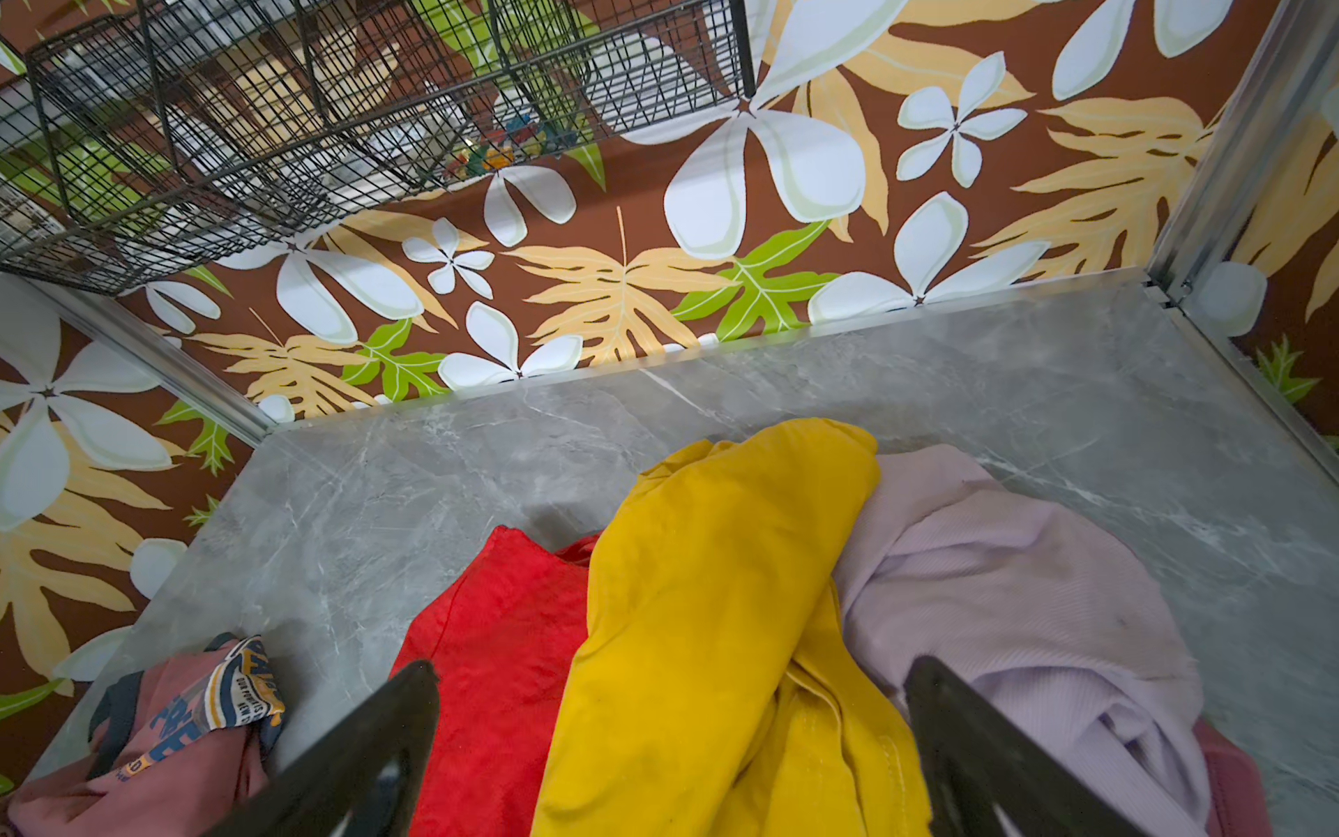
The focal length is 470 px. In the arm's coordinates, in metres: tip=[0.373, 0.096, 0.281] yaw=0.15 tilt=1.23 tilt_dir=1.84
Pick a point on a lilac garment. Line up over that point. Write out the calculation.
Lilac garment: at (1015, 579)
Where the gripper would land: (775, 792)
Error right in the picture ≈ 0.126 m
Error up in the picture ≈ 0.068 m
Picture right, in the arm's axes = (cos(yaw), sin(yaw)) = (cos(0.15), sin(0.15)) = (0.989, 0.149)
Picture up, in the arm's axes = (-sin(yaw), cos(yaw)) = (-0.149, 0.989)
Move = error right · picture right + error up · picture up = 0.126 · (0.989, 0.149) + 0.068 · (-0.149, 0.989) = (0.114, 0.086) m
New position = tip + move = (0.373, 0.096) + (0.114, 0.086) = (0.487, 0.182) m
Distance to move = √(0.114² + 0.086²) = 0.143 m
Lined up already (within 0.02 m)? 0.143 ≥ 0.02, so no
